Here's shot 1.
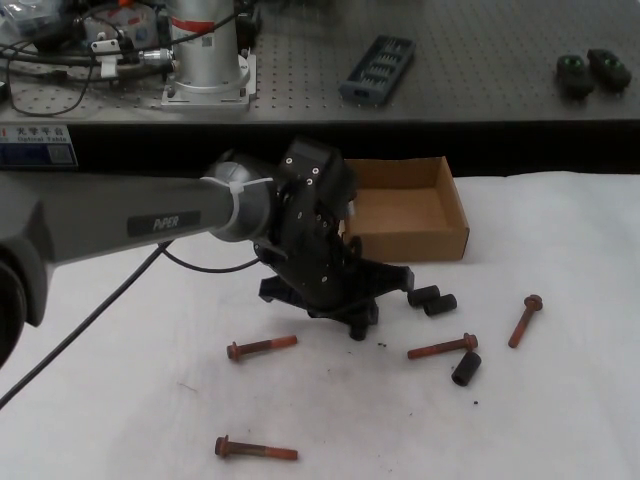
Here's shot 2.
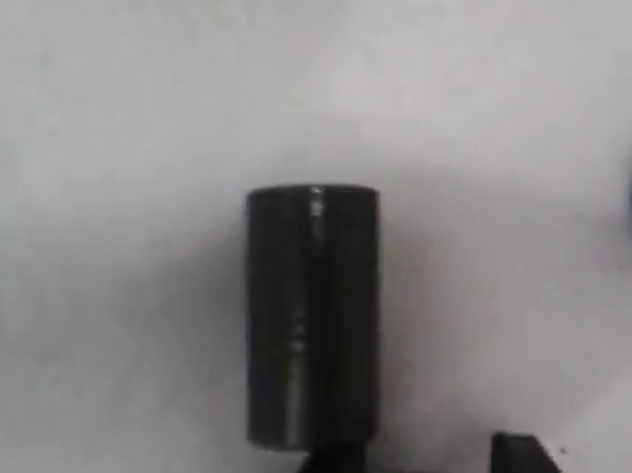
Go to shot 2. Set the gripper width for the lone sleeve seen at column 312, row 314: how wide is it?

I'd put it at 17 millimeters.

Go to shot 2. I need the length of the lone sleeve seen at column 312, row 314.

33 millimeters, roughly.

